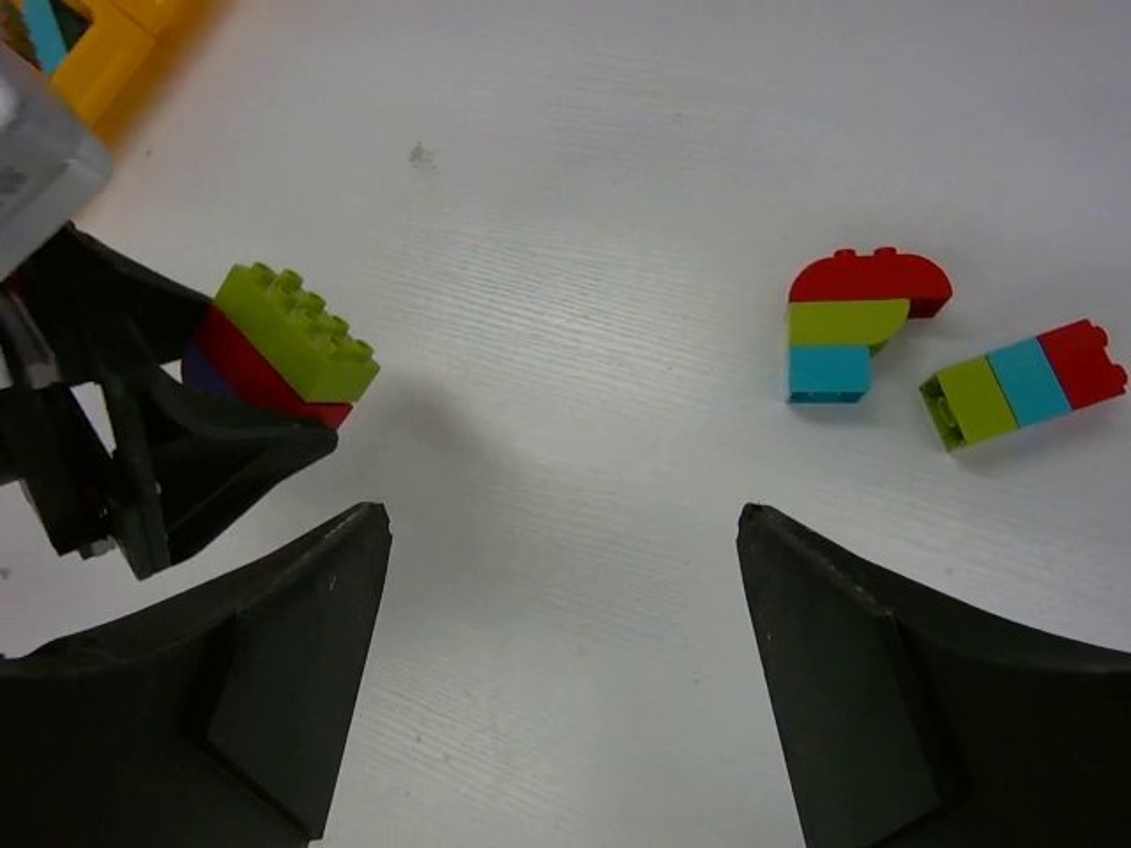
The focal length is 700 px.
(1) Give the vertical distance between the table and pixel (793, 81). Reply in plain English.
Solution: Its height is 0.000 metres.
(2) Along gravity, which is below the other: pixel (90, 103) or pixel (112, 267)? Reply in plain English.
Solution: It's pixel (90, 103).
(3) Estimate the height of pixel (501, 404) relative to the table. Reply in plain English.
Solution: It's 0.000 metres up.
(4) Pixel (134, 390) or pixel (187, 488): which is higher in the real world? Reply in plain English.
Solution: Pixel (134, 390) is higher.
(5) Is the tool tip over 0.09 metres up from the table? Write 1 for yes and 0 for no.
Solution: 1.
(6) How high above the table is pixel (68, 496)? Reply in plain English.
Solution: Its height is 0.164 metres.
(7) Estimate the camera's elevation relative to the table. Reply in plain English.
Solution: It's 0.326 metres up.
